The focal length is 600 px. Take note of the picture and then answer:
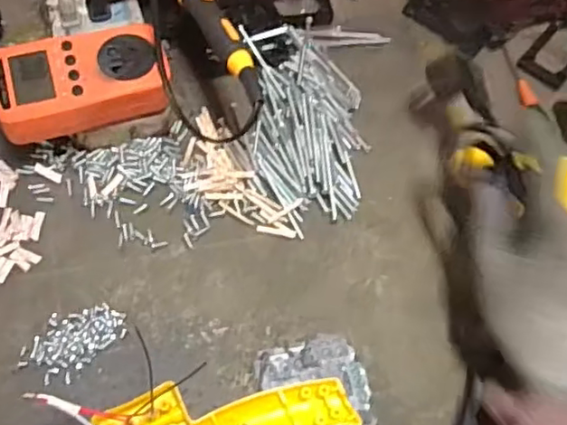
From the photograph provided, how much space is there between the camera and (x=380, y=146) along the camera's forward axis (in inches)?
20.10

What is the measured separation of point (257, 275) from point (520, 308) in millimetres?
170

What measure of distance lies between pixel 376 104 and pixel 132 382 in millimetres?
304

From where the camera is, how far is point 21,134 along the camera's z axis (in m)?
0.412

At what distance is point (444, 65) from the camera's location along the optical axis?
0.486 metres

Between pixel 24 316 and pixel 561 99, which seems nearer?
pixel 24 316

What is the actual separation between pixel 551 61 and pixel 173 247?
1.207 feet

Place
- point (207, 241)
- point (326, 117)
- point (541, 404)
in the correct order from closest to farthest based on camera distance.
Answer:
point (541, 404), point (207, 241), point (326, 117)

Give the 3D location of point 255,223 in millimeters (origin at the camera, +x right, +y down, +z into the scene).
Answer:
(-24, 10, 460)

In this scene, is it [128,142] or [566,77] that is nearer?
[128,142]

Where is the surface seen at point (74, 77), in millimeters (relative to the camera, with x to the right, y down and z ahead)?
(-150, -96, 417)

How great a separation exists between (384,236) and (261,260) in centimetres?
9.8

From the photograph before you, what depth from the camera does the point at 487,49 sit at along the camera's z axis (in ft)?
1.935

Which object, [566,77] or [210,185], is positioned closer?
[210,185]

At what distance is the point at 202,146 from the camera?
483 mm

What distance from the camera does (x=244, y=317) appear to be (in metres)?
0.427

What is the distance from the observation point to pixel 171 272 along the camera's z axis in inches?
17.08

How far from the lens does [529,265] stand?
388mm

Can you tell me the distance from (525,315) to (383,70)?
0.826 feet

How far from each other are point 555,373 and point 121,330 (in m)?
0.270

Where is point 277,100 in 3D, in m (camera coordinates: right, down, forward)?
(-0.009, -0.090, 0.509)

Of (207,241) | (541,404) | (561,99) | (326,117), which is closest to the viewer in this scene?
(541,404)

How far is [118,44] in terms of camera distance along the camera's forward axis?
1.443 feet
